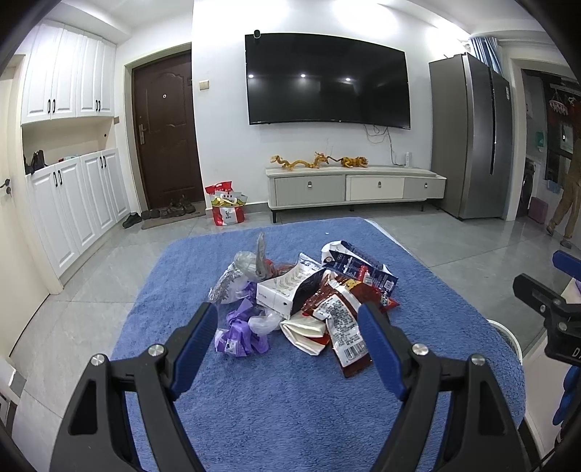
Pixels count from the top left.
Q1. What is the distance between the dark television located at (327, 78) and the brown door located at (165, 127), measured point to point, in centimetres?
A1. That's roughly 194.8 cm.

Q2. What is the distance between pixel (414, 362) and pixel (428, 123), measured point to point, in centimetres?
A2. That's roughly 268.8 cm.

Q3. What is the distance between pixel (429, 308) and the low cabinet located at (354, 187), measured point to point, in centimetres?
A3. That's roughly 165.3 cm.

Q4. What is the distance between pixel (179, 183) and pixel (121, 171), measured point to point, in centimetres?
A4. That's roughly 82.9 cm.

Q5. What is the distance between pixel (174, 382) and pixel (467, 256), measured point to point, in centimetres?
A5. That's roughly 173.4 cm.

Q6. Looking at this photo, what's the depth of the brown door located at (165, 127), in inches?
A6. It's about 85.3 in away.

